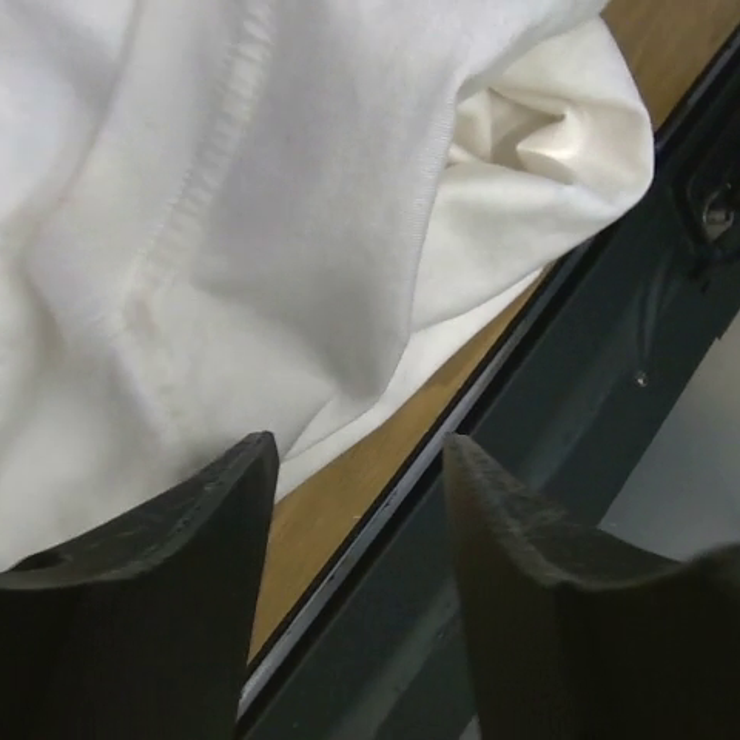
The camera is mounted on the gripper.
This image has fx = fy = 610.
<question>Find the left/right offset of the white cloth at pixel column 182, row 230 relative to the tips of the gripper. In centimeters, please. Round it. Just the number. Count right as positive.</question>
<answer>-4</answer>
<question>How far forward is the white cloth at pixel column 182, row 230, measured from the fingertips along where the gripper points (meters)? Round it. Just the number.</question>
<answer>0.04</answer>
